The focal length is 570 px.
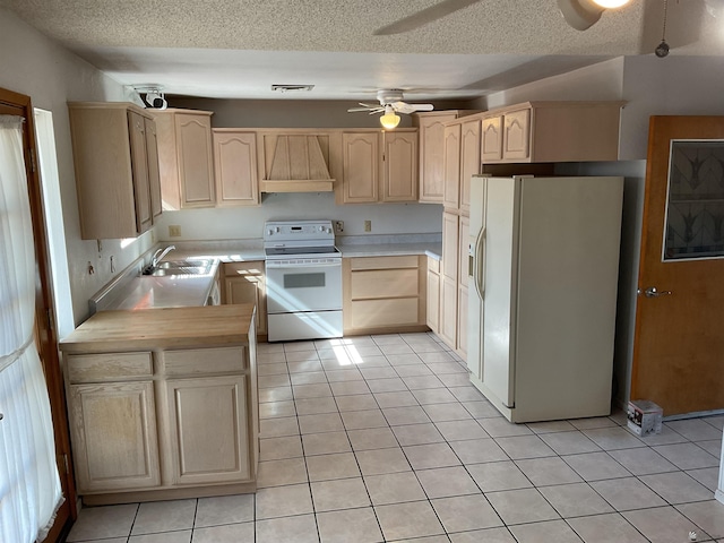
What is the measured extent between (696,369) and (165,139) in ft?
14.8

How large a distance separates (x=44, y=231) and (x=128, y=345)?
2.06 ft

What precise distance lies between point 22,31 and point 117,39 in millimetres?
426

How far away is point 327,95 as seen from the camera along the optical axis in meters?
5.32

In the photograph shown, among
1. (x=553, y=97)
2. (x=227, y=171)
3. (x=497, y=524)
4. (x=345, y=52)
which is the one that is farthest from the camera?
(x=227, y=171)

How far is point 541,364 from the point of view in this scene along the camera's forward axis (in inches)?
145

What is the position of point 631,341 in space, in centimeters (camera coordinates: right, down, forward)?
(177, 46, 376)

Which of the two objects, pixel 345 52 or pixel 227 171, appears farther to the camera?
pixel 227 171

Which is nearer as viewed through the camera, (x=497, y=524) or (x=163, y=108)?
(x=497, y=524)

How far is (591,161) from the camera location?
147 inches

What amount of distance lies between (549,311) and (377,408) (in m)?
1.34

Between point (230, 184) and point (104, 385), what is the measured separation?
3.07 metres

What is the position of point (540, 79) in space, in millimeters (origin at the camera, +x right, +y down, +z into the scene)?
(1339, -1441, 4305)

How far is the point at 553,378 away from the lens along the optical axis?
3.71 metres

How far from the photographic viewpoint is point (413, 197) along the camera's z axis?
19.0 ft

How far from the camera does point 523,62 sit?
3.60 metres

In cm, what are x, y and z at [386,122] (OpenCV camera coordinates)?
(19, -118, 455)

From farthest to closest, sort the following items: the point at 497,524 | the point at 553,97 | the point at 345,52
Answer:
the point at 553,97
the point at 345,52
the point at 497,524

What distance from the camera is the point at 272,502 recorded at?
9.43ft

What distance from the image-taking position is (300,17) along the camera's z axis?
92.4 inches

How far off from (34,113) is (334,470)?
2.31 metres

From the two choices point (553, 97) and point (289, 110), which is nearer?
point (553, 97)

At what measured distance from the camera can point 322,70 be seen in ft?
12.7
